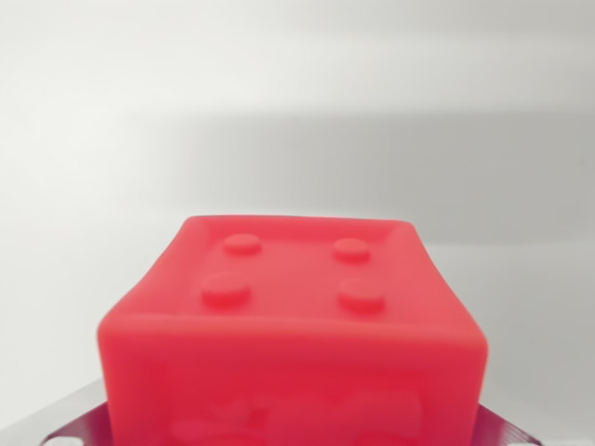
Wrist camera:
Prompt: Of point (432, 248) and point (403, 229), which sits deeper in the scene? Tell me briefly.
Response: Point (432, 248).

Prompt: Give me the depth of point (538, 227). Give it in cm. Tell me briefly.
Response: Close to 22.5 centimetres.

Prompt: From the camera, how far is point (374, 256) (cm)? Tell me briefly.
Response: It's about 9.2 centimetres away.

Prompt: Estimate depth: point (72, 314). Give it in cm. Tell me briefly.
Response: I'd estimate 23.9 centimetres.

Prompt: Point (72, 314) and point (571, 69): distance (cm)? Tell me briefly.
Response: approx 26.1 centimetres

Prompt: Is point (571, 69) out past 10 centimetres from the camera?
Response: yes

